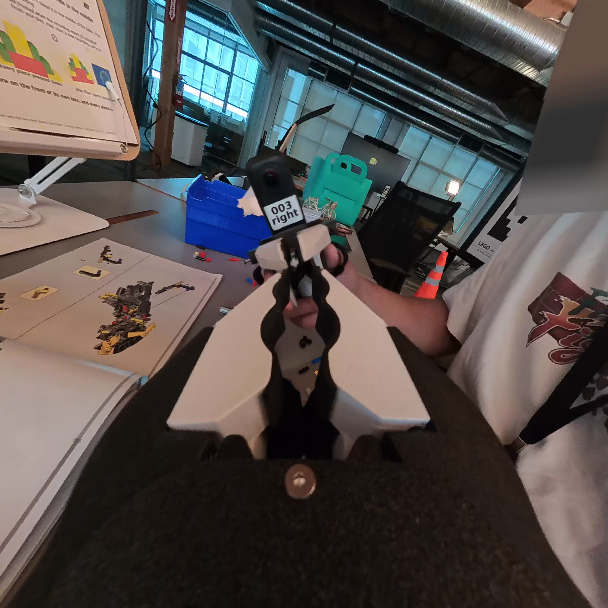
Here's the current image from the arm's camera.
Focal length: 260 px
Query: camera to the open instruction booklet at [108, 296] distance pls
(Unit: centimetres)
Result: Looks like 30.8 cm.
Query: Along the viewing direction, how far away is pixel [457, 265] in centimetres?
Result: About 415.4 cm.
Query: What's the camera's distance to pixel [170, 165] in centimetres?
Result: Roughly 441.3 cm from the viewpoint.
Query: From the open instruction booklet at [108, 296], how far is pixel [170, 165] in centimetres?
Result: roughly 518.5 cm
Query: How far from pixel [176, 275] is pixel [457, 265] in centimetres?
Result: It's about 466.3 cm.
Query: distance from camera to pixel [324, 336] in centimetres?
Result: Maybe 10.9 cm.
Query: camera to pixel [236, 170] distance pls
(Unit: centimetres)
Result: Its depth is about 485.4 cm.
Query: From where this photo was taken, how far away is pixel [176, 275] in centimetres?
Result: Looks like 40.0 cm.
